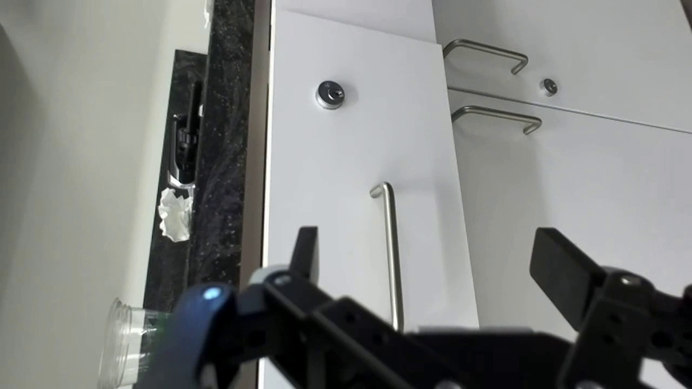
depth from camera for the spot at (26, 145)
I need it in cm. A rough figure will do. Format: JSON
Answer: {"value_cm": 79}
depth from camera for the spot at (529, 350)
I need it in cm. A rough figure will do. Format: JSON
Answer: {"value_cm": 9}
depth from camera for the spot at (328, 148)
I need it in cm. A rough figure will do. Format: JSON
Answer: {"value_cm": 30}
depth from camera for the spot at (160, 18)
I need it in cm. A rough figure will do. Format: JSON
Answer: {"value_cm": 98}
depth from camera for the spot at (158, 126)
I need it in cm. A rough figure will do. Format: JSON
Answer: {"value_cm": 89}
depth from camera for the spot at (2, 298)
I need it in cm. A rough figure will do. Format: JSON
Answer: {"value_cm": 70}
